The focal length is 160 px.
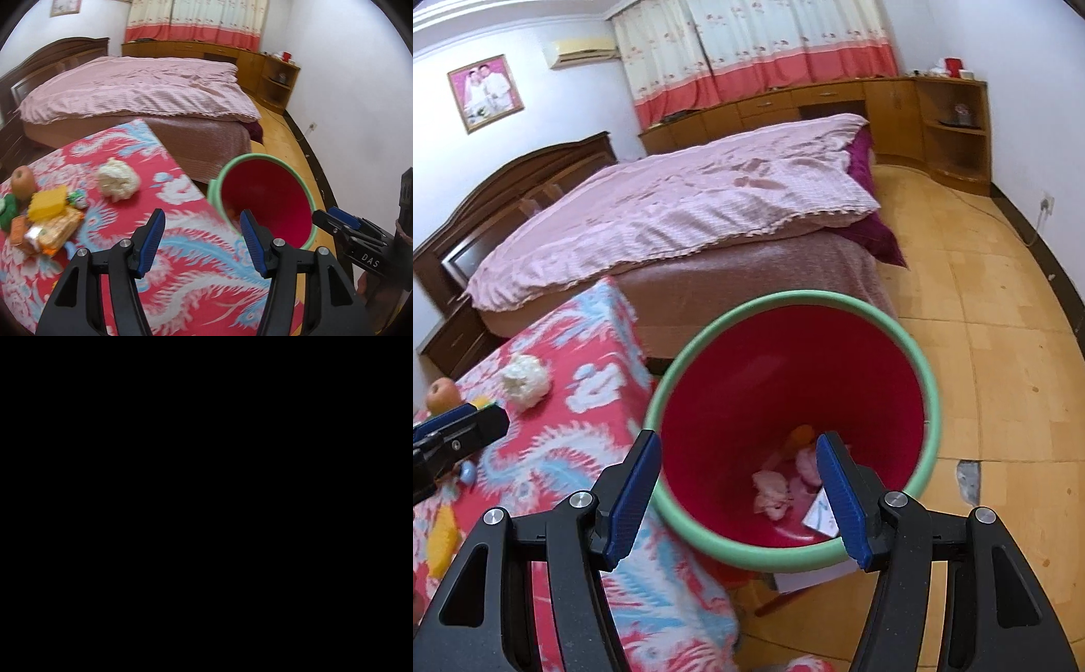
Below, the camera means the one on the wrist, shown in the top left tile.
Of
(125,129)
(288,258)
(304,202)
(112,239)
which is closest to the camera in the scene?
(288,258)

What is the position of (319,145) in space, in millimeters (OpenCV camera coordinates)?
(1089, -239, 1206)

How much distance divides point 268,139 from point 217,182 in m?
1.418

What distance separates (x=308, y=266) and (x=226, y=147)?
25.00 inches

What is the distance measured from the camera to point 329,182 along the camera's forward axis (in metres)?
1.011

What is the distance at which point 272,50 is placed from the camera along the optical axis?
2.144 meters

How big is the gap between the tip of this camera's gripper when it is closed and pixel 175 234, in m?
0.097

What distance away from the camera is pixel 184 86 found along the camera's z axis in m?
0.730

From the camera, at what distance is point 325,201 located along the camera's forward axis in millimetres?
1008

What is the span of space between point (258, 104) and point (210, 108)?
1942 mm

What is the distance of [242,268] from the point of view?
177 millimetres

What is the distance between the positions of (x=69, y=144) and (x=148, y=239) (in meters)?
0.397

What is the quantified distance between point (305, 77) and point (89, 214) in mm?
2279

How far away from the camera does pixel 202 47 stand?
218.7cm

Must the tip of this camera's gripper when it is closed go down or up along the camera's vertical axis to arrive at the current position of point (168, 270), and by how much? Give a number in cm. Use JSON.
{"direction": "down", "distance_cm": 8.9}

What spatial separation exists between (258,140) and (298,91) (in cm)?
159.8

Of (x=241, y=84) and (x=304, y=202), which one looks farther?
(x=241, y=84)

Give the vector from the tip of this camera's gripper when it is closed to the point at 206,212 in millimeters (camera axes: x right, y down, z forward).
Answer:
(4, 27, 103)

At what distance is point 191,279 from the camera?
0.162 metres

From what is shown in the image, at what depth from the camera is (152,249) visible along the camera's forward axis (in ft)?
0.276

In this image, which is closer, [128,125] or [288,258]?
[288,258]

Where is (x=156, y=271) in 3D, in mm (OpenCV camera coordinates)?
(-59, 124, 163)

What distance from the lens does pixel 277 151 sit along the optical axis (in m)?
1.390

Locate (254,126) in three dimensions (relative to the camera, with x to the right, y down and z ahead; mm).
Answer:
(232, -205, 682)

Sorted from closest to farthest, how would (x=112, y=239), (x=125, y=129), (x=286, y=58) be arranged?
(x=112, y=239) → (x=125, y=129) → (x=286, y=58)

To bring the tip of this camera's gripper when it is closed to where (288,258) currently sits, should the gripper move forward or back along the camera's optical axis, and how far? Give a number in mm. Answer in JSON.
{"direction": "back", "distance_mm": 70}

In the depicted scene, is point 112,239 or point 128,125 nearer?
point 112,239
